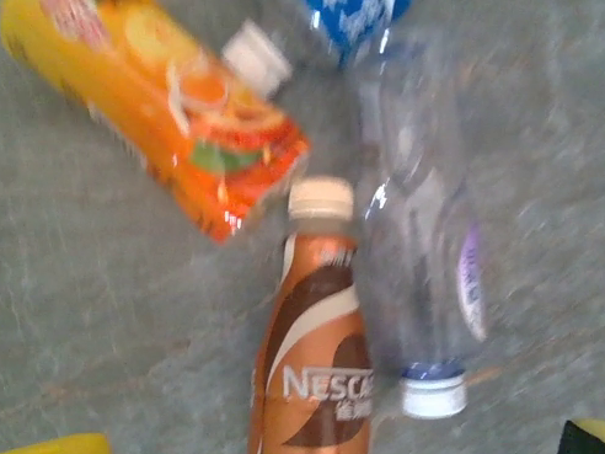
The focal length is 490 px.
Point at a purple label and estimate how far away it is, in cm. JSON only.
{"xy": [471, 283], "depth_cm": 21.9}
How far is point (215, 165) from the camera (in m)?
0.19
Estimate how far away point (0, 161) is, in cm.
23.4
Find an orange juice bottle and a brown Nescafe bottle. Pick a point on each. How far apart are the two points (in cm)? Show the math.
Orange juice bottle: at (162, 118), depth ≈ 19.0 cm
Brown Nescafe bottle: at (310, 400), depth ≈ 20.2 cm
Offset across the image ≈ 12.8 cm
Depth offset = 20.2 − 19.0 = 1.2 cm
Total distance = √(offset across the image² + depth offset²) = √(12.8² + 1.2²) = 12.9 cm
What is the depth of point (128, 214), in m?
0.24
